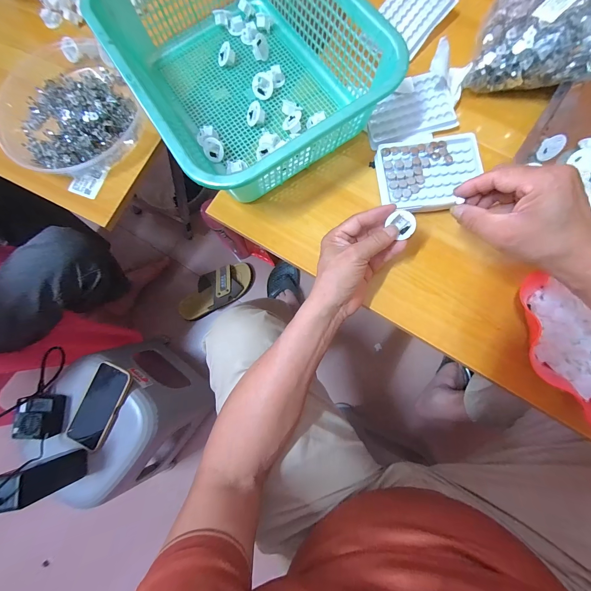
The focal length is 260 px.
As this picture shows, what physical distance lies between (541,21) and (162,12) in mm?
623

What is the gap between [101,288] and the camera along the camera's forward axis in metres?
0.742

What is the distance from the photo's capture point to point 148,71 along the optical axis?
434 mm

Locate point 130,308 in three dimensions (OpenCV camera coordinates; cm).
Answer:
(-54.4, 4.2, 87.6)

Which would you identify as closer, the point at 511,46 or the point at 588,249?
the point at 588,249

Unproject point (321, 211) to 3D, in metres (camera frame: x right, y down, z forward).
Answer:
(0.038, -0.125, 0.392)

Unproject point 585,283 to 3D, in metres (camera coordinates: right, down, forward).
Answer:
(0.251, -0.011, 0.229)

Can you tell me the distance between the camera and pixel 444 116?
15.22 inches

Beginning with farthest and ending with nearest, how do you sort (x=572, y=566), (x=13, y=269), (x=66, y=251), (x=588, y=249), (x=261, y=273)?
(x=261, y=273) > (x=66, y=251) > (x=13, y=269) > (x=572, y=566) > (x=588, y=249)

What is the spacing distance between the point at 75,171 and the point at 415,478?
708 millimetres

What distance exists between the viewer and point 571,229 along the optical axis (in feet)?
0.731

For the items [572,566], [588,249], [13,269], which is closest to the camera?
[588,249]

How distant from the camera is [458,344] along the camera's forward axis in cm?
34.4

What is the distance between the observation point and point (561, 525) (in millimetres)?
336

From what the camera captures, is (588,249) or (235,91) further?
(235,91)

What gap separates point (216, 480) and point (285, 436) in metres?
0.085

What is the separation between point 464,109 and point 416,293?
0.306 m

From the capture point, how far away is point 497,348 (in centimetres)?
33.7

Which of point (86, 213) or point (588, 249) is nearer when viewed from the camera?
point (588, 249)

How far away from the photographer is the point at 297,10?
0.411 m

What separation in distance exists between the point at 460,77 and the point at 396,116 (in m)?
0.106

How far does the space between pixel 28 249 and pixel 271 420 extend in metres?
0.556

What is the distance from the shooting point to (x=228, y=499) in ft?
0.908
